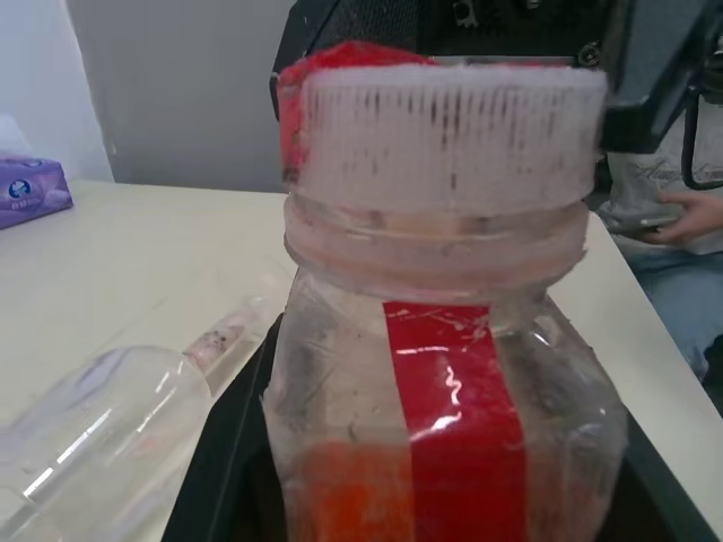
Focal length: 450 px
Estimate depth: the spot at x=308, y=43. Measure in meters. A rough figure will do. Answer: 0.08 meters
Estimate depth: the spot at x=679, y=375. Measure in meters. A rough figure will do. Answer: 0.27 meters
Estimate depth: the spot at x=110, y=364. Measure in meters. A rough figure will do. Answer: 0.20 meters
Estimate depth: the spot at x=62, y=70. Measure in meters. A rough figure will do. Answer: 0.67 meters
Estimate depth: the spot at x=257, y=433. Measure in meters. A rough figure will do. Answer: 0.06 meters
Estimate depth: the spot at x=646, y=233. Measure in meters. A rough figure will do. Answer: 0.89 meters
